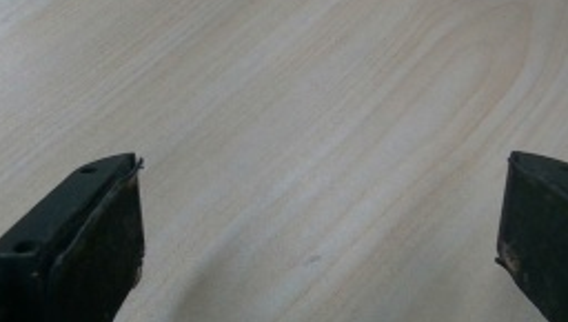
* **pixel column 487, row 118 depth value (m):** 0.135
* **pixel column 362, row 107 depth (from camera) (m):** 0.140
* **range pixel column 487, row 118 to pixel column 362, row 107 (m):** 0.035
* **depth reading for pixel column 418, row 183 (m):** 0.128
